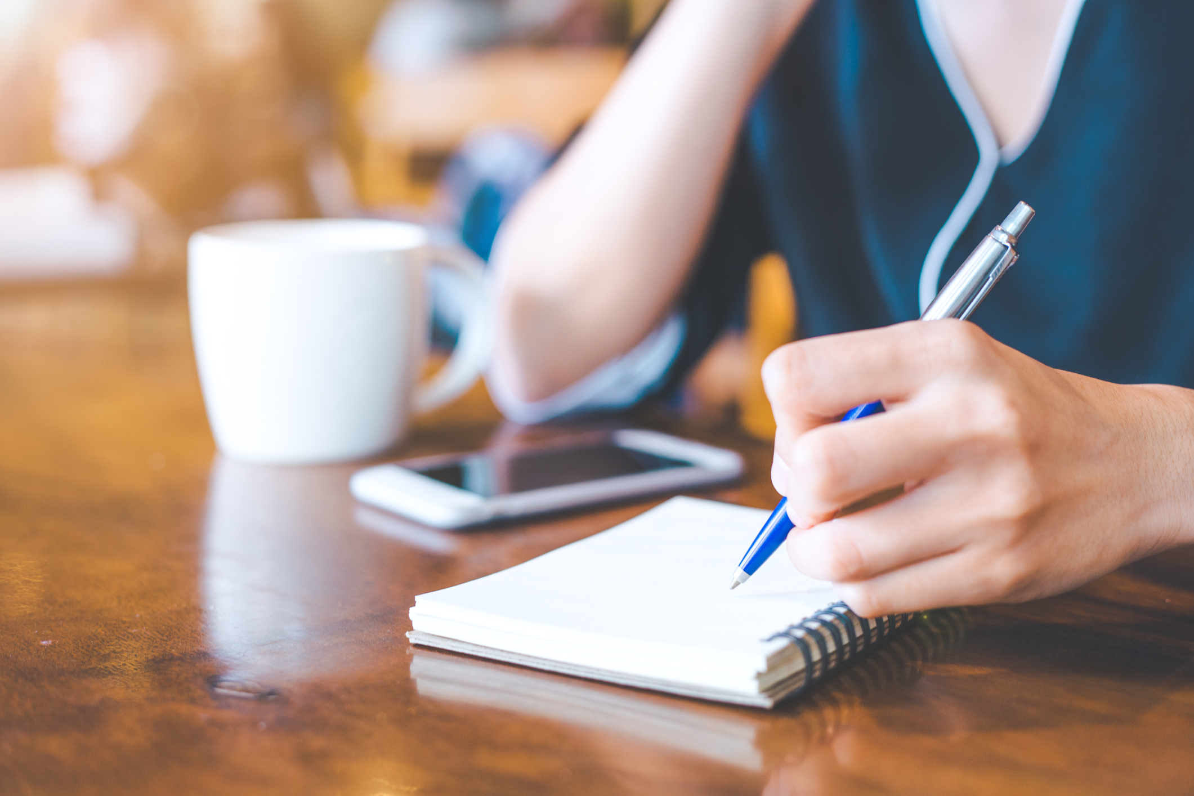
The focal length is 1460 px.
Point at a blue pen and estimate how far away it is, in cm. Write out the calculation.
Position in the image: (941, 305)
Opposite edges: (729, 585), (1031, 209)
Size in pixels = √((1031 − 729)² + (585 − 209)²) = 482 px
Actual size ≈ 12.9 cm
Depth = focal length × actual size ÷ size in pixels = 1460 × 12.9 ÷ 482 = 39.1 cm
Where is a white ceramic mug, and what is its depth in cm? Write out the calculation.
Position in the image: (323, 335)
Opposite edges: (195, 347), (486, 319)
Size in pixels = √((486 − 195)² + (347 − 319)²) = 292 px
Actual size ≈ 11.3 cm
Depth = focal length × actual size ÷ size in pixels = 1460 × 11.3 ÷ 292 = 56.5 cm
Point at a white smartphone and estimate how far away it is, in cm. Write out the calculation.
Position in the image: (544, 476)
Opposite edges: (353, 494), (741, 459)
Size in pixels = √((741 − 353)² + (494 − 459)²) = 390 px
Actual size ≈ 14.2 cm
Depth = focal length × actual size ÷ size in pixels = 1460 × 14.2 ÷ 390 = 53.2 cm
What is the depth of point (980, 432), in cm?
35.5
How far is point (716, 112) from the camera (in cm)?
67.1
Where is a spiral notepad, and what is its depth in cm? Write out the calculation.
Position in the image: (659, 612)
Opposite edges: (416, 602), (906, 620)
Size in pixels = √((906 − 416)² + (620 − 602)²) = 490 px
Actual size ≈ 12.5 cm
Depth = focal length × actual size ÷ size in pixels = 1460 × 12.5 ÷ 490 = 37.2 cm
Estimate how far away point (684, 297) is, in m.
0.732
